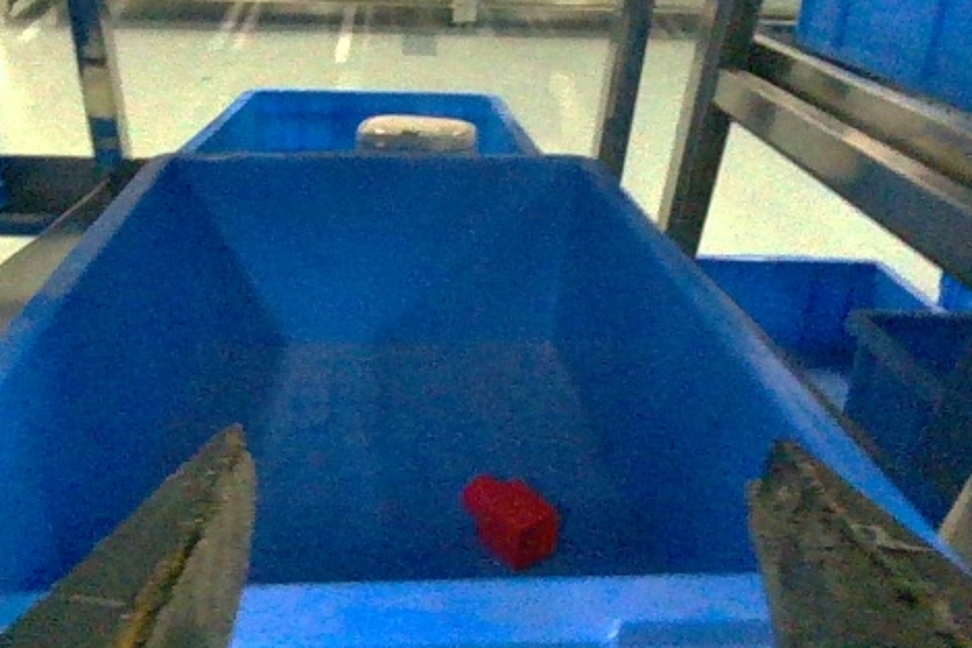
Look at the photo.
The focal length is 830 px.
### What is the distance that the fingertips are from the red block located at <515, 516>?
roughly 39.6 cm

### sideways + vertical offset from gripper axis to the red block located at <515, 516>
right 3.8 cm and down 29.2 cm

